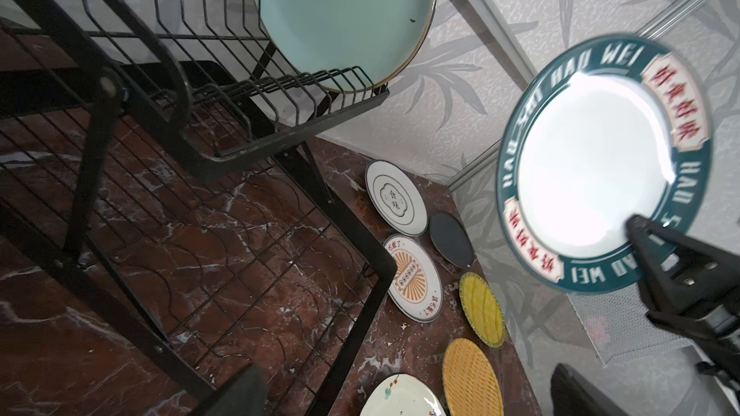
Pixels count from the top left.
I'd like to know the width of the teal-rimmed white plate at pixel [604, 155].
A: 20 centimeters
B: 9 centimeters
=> A
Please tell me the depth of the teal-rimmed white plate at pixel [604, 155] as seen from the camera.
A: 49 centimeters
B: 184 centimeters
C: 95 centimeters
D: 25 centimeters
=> D
